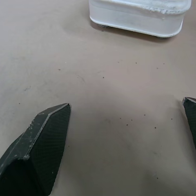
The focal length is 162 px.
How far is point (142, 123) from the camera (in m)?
0.101
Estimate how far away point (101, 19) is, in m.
0.140
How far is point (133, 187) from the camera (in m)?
0.081
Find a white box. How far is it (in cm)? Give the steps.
Location: (139, 14)
Opposite edges: (90, 18), (183, 18)
Span in pixels = 183 - 90 = 93 px
Actual span: about 7.8 cm
Depth = focal length * actual span / span in pixels = 162 * 7.8 / 93 = 13.6 cm
